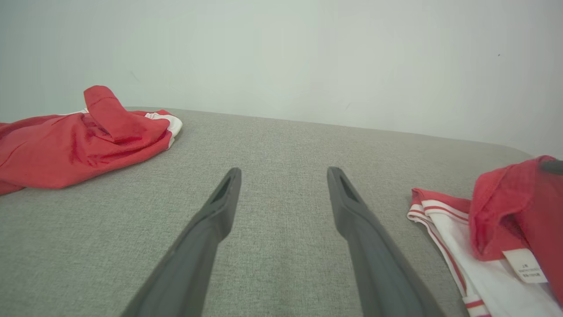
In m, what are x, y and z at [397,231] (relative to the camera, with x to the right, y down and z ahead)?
(0.123, 0.067, 0.223)

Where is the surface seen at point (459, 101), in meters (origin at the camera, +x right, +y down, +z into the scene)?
(0.524, -0.198, 0.606)

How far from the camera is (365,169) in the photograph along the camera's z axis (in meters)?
0.305

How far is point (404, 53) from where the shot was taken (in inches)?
21.13

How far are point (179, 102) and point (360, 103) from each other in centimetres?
51.1

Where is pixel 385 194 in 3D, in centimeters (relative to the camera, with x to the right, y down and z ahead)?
(13.1, 3.2, 26.5)

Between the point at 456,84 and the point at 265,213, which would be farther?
the point at 456,84

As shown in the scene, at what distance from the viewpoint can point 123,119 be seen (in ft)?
0.816

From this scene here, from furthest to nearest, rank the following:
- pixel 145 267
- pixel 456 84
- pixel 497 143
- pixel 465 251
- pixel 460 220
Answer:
pixel 497 143 → pixel 456 84 → pixel 460 220 → pixel 465 251 → pixel 145 267

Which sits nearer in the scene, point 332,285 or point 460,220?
point 332,285

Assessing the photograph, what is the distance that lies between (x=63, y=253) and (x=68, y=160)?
0.108 metres

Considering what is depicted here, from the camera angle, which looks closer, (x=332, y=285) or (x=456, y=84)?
(x=332, y=285)

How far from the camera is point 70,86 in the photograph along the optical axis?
0.550m

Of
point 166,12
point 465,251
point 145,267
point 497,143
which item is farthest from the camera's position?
point 497,143

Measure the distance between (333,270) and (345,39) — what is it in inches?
21.30

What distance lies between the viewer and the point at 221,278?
170 mm

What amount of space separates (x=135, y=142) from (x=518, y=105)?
99.1 centimetres

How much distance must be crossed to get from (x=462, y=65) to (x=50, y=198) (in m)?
0.869

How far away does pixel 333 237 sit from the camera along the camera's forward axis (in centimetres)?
20.9

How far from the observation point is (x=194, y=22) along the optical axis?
490 mm

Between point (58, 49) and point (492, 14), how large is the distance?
110.0cm

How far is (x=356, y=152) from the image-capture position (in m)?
0.345

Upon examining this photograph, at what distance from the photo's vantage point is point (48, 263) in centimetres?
16.1
